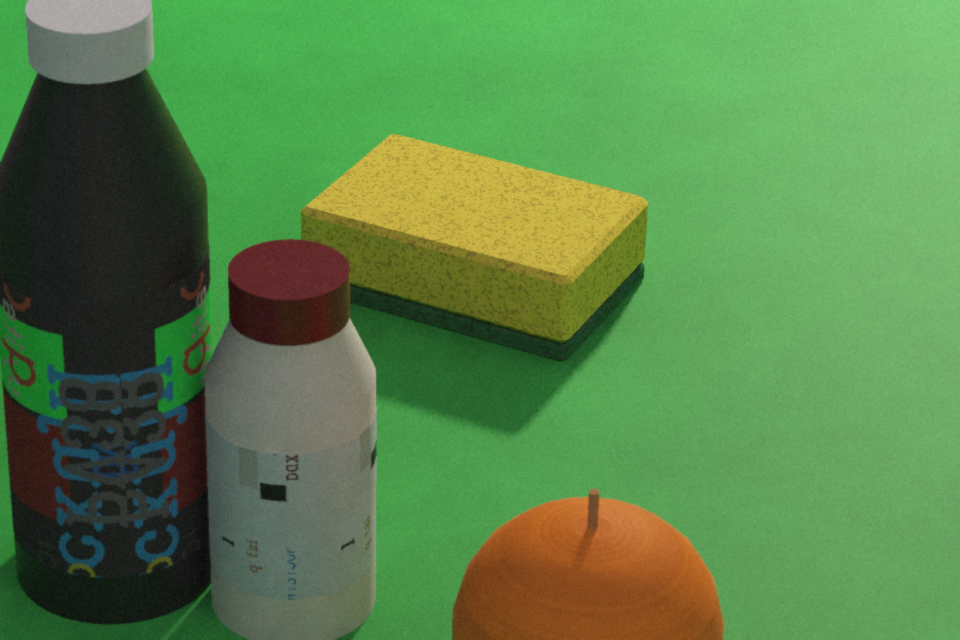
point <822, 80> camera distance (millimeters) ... 1043
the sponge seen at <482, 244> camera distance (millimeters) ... 876
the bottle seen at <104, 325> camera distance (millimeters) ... 714
